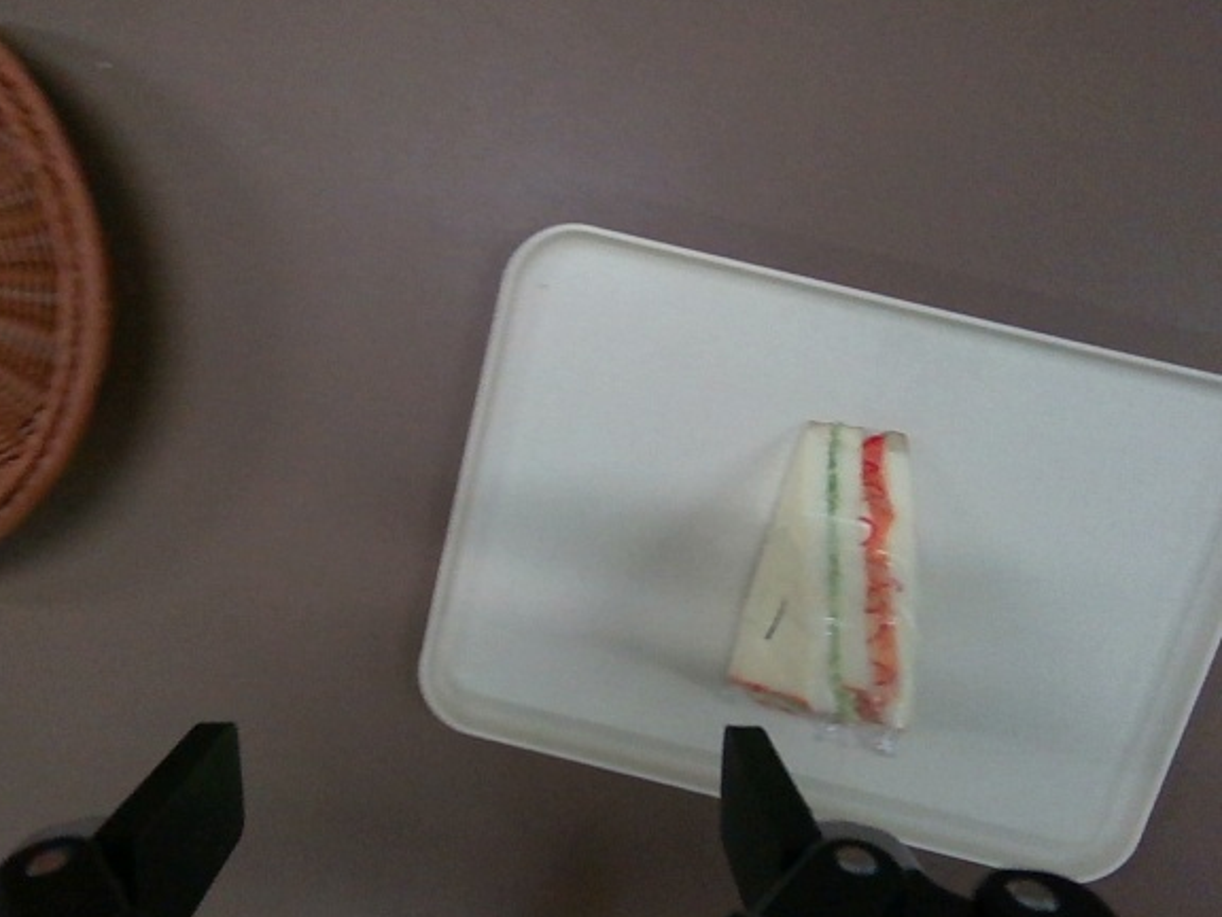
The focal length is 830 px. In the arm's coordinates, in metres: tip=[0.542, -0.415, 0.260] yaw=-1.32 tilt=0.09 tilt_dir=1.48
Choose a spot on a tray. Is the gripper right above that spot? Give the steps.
Tray: at (607, 504)
Where the gripper would land: (565, 506)
Error right in the picture ≈ 0.021 m
Error up in the picture ≈ 0.001 m
Picture right, in the arm's axes = (cos(yaw), sin(yaw)) = (cos(-1.32), sin(-1.32)) = (0.248, -0.969)
Picture up, in the arm's axes = (-sin(yaw), cos(yaw)) = (0.969, 0.248)
Move = error right × picture right + error up × picture up = 0.021 × (0.248, -0.969) + 0.001 × (0.969, 0.248) = (0.006, -0.020) m
Goal = tip + move = (0.542, -0.415) + (0.006, -0.020) = (0.548, -0.435) m
Distance to move = √(0.006² + (-0.020)²) = 0.021 m
Lined up (within 0.02 m)? 0.021 ≥ 0.02, so no
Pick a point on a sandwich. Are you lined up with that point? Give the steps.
Sandwich: at (830, 580)
Where the gripper would land: (565, 506)
Error right in the picture ≈ 0.120 m
Error up in the picture ≈ -0.026 m
Picture right, in the arm's axes = (cos(yaw), sin(yaw)) = (cos(-1.32), sin(-1.32)) = (0.248, -0.969)
Picture up, in the arm's axes = (-sin(yaw), cos(yaw)) = (0.969, 0.248)
Move = error right × picture right + error up × picture up = 0.120 × (0.248, -0.969) + (-0.026) × (0.969, 0.248) = (0.005, -0.123) m
Goal = tip + move = (0.542, -0.415) + (0.005, -0.123) = (0.547, -0.538) m
Distance to move = √(0.005² + (-0.123)²) = 0.123 m
Lined up (within 0.02 m)? 0.123 ≥ 0.02, so no
